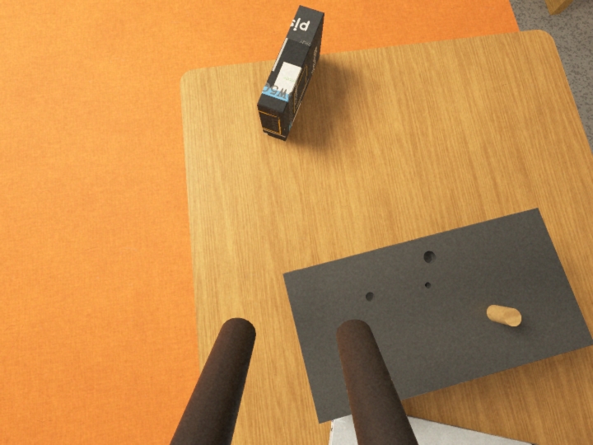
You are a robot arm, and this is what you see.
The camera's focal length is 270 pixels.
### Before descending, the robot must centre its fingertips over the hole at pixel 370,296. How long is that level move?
5.2cm.

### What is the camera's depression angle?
80°.

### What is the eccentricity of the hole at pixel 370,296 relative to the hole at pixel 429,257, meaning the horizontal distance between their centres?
5.2cm.

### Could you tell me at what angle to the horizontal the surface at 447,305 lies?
0°.

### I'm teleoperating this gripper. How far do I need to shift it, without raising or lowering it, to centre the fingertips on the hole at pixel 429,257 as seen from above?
10.1cm.

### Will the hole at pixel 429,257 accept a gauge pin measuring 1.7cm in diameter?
No.

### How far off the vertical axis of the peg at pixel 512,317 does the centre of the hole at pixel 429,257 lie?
5.7cm.

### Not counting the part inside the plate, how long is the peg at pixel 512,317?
1.5cm.

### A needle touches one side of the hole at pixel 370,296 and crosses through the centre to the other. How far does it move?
0.6cm.

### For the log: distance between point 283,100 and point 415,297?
18.0cm.

